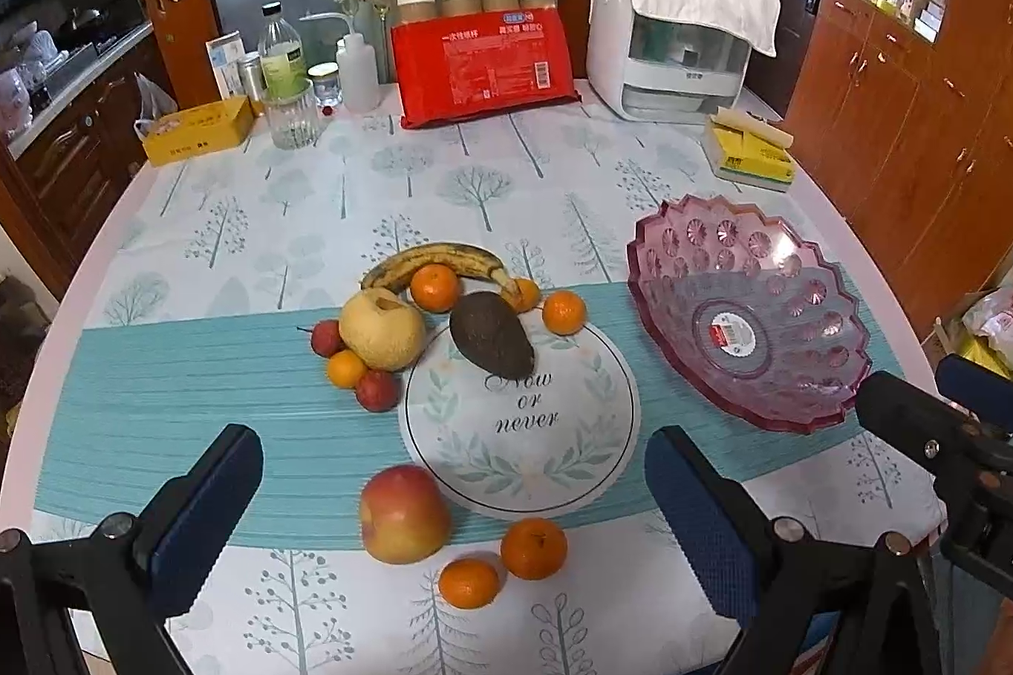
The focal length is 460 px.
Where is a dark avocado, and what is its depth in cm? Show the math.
Location: (486, 327)
Edges: (468, 294), (511, 379)
Size in pixels = sqrt((511 - 468)^2 + (379 - 294)^2) = 95 px
Real size: about 7.7 cm
Distance from the camera = focal length * real size / size in pixels = 460 * 7.7 / 95 = 37.3 cm
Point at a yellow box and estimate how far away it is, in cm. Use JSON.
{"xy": [217, 126], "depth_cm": 61.8}
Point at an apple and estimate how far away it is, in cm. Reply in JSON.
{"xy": [403, 509], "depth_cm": 25.7}
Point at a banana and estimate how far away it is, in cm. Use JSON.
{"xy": [469, 261], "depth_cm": 42.9}
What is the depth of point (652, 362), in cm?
38.5
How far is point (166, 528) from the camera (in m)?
0.066
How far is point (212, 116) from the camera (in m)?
0.633
